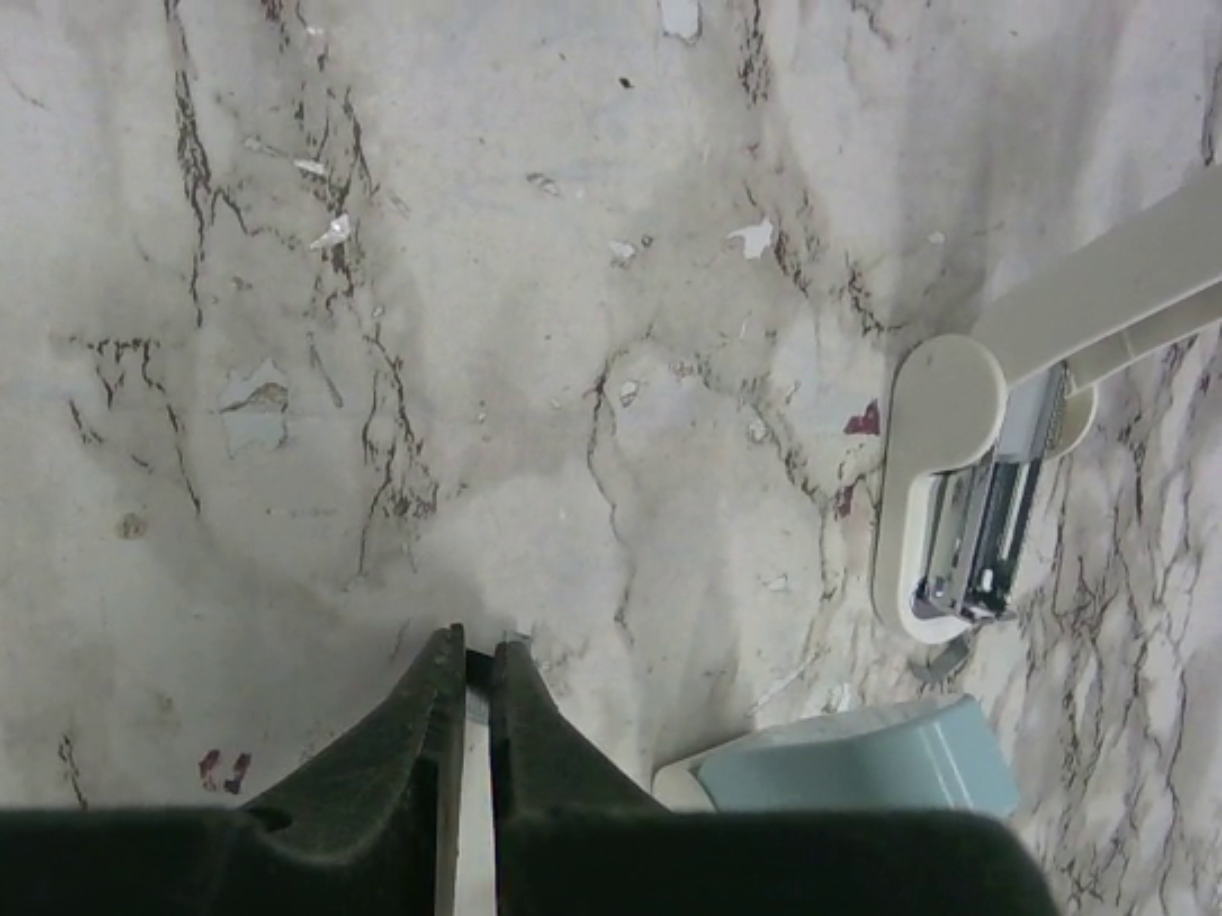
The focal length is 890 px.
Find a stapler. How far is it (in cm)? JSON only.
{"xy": [991, 403], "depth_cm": 16.0}
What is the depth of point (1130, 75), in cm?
18.6
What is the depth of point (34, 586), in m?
0.13
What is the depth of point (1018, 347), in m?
0.16
